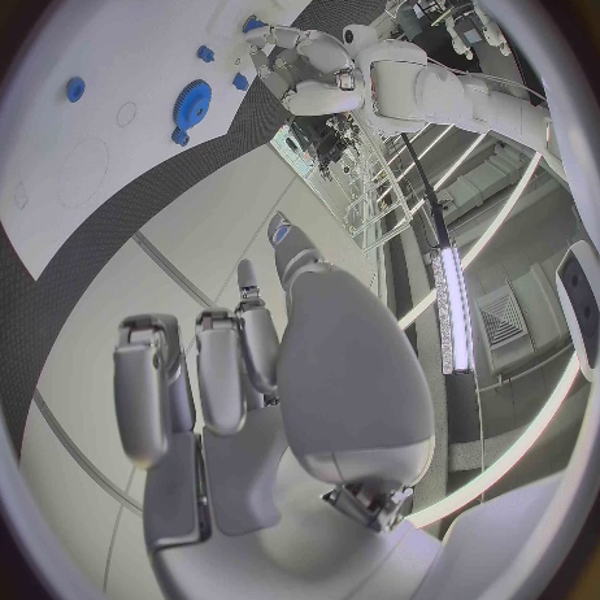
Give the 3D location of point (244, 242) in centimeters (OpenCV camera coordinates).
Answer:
(-34.8, -29.4, 105.6)

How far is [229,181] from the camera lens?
0.96 metres

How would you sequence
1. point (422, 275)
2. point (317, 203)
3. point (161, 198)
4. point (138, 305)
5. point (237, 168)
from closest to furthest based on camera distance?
point (161, 198), point (138, 305), point (237, 168), point (317, 203), point (422, 275)

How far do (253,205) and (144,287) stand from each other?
30.60 inches

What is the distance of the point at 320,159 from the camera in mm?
1677

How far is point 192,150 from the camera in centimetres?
23.1

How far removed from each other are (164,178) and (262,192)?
97.3cm

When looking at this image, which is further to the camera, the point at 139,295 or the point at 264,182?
the point at 264,182

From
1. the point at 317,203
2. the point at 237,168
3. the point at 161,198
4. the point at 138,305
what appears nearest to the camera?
the point at 161,198

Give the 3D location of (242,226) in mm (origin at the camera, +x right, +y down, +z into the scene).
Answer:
(-363, -372, 1037)

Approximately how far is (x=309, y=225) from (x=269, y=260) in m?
0.39

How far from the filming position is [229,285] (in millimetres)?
1037

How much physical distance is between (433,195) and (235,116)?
75.7 centimetres

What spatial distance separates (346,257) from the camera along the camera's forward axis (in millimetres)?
1457

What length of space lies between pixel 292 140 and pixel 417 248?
219.4 centimetres

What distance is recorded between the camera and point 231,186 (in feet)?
3.19

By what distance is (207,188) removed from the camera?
2.921 ft

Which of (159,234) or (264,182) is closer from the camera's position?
(159,234)

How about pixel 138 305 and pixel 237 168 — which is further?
pixel 237 168

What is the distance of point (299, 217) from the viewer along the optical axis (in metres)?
1.24

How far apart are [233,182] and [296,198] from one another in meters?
0.47

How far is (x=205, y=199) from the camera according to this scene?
0.90 m

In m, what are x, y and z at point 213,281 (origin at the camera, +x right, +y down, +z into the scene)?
(-0.512, -0.090, 0.966)
